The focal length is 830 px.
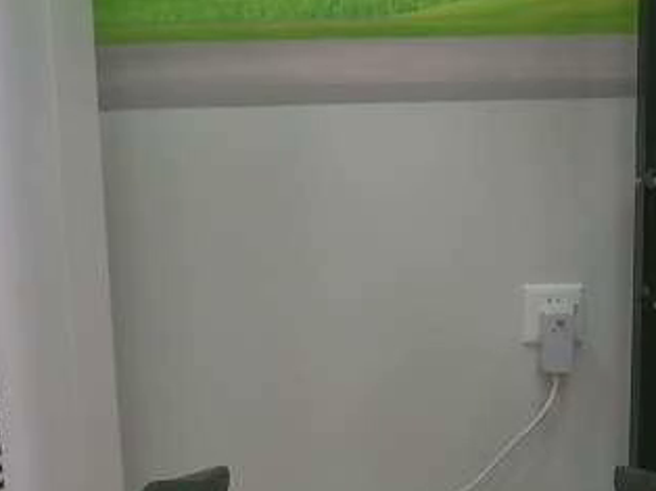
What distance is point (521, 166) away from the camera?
113.4 centimetres

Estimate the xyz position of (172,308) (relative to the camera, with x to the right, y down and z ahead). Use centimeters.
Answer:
(-21.5, 8.8, 115.5)

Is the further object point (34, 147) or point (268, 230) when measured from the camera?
point (268, 230)

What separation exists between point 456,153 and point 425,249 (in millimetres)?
139

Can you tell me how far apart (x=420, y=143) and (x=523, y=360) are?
0.340 meters

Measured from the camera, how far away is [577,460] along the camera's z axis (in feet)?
3.830

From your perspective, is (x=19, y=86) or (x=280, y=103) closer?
(x=19, y=86)

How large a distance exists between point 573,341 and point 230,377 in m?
0.483

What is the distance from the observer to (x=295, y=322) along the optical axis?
3.792ft

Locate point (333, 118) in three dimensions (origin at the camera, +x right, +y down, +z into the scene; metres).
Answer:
(0.008, -0.172, 1.131)

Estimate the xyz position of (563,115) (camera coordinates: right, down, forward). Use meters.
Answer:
(0.324, -0.178, 1.127)

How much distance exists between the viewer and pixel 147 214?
1144 millimetres

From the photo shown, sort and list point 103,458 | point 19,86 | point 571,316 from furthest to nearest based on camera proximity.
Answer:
point 571,316 > point 103,458 > point 19,86

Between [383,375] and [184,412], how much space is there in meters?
0.286

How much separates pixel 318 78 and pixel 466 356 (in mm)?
437

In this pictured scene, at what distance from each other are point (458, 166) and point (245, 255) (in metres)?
0.319

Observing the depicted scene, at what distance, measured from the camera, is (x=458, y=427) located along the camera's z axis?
3.823 feet

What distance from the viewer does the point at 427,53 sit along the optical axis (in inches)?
44.16

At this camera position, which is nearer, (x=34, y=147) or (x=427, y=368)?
(x=34, y=147)

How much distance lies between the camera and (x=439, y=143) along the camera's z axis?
1132mm

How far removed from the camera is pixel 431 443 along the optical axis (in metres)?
1.168

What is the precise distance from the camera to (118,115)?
1.132m

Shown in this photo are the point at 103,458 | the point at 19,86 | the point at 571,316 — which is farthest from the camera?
the point at 571,316
